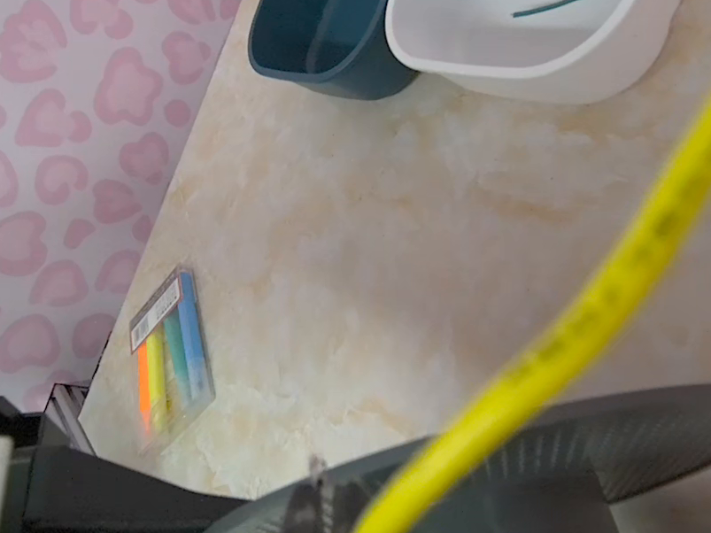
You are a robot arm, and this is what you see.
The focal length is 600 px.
- pixel (42, 152) depth: 0.657m
- straight-line distance pixel (435, 490) to pixel (557, 6): 0.340m
- shallower of pixel (206, 414) and pixel (352, 450): pixel (352, 450)
- range to pixel (435, 490): 0.072m
